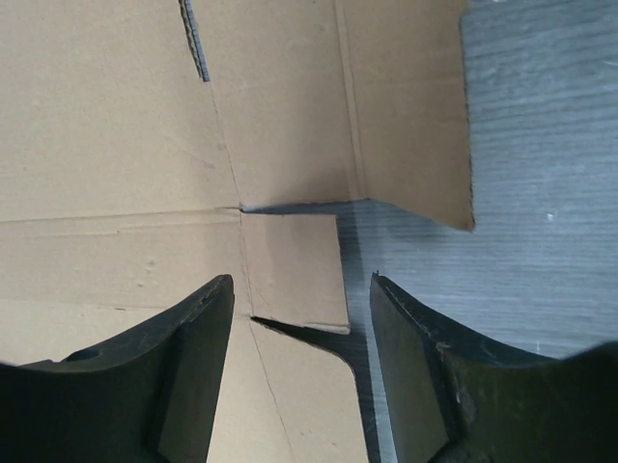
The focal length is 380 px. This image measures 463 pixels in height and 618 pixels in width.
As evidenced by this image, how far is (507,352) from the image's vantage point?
7.3 centimetres

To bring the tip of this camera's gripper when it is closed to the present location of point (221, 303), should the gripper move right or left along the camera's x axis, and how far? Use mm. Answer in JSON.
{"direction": "left", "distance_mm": 26}

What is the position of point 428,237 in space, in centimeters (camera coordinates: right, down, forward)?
(5.3, 0.1, 16.2)

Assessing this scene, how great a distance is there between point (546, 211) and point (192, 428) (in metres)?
0.142

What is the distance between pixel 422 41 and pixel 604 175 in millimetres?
79

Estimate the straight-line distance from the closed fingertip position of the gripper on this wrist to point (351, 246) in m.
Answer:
0.039

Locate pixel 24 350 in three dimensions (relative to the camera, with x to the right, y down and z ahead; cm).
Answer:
(-24.1, 9.9, 32.4)

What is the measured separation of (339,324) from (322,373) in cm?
4.1

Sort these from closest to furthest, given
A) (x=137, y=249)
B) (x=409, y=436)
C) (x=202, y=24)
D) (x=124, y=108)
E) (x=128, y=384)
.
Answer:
(x=128, y=384), (x=409, y=436), (x=202, y=24), (x=124, y=108), (x=137, y=249)

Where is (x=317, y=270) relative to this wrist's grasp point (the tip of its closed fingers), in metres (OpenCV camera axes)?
(0.009, -0.001, 0.036)

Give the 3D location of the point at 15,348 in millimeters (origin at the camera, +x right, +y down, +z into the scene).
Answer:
(-252, 99, 328)

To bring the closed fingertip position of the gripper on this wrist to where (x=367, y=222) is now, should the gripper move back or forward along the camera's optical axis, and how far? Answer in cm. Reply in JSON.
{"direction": "forward", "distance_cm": 2.0}

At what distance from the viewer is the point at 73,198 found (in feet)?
0.741

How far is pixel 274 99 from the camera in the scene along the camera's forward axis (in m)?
0.160

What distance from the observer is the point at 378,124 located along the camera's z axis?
150 mm

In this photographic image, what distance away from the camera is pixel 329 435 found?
0.770 feet

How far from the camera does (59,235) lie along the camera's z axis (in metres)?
0.245

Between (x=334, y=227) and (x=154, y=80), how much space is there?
10.8 centimetres

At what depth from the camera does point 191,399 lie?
0.096 m

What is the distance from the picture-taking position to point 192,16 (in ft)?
0.516

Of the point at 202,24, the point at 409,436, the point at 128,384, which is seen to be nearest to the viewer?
the point at 128,384

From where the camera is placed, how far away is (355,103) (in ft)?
0.491

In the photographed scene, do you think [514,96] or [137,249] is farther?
[137,249]

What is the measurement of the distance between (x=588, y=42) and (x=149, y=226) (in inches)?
8.22

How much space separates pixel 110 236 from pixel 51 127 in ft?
0.223

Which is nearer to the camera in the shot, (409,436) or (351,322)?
(409,436)
